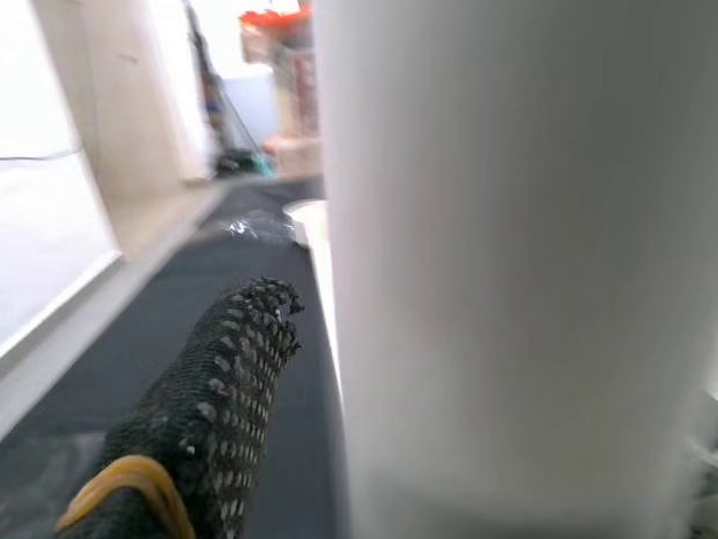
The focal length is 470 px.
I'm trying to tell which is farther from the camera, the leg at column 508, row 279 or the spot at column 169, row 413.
The spot at column 169, row 413.
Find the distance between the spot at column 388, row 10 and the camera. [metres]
0.053 metres.
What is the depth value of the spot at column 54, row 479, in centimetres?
28.4 centimetres.
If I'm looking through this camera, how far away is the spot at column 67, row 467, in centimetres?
29.3 centimetres.
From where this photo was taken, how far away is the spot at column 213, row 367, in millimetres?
68 millimetres.
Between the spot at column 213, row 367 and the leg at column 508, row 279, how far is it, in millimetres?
46 millimetres.
